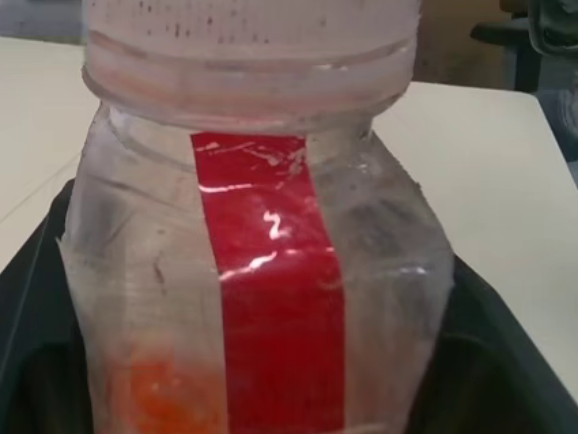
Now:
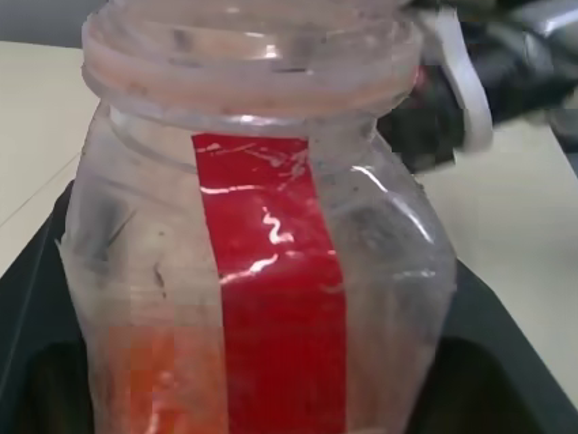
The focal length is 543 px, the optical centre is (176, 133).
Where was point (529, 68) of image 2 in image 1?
moved
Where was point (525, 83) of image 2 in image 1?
moved
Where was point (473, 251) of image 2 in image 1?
[461, 246]
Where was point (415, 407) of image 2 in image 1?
on the gripper
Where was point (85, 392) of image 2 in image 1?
on the gripper
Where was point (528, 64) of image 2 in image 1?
moved
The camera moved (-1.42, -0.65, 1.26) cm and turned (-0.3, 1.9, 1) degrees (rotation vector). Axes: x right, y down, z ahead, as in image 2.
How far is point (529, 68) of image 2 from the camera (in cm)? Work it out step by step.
Match in image 1: it moved, so can't triangulate
Depth by eye ≈ 26.4 cm
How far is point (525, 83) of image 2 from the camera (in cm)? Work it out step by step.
Match in image 1: it moved, so can't triangulate
Depth by eye ≈ 26.5 cm
